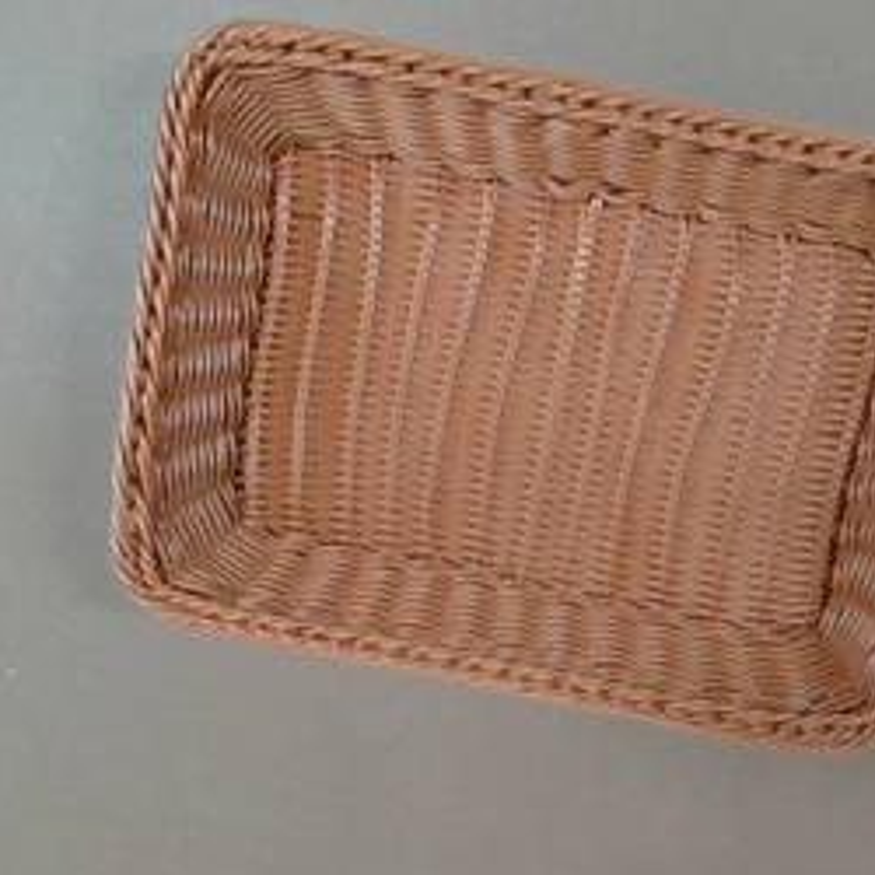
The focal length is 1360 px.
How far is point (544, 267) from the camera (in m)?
0.596
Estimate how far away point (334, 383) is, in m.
0.608
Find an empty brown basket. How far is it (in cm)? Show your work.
Location: (568, 96)
Endpoints: (491, 681), (612, 87)
Span in the image = √((612 − 491)² + (681 − 87)²) = 606 px
Physical span ≈ 24.4 cm
Distance from the camera = focal length × physical span ÷ span in the image = 1360 × 24.4 ÷ 606 = 54.8 cm
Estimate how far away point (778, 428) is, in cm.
60.5
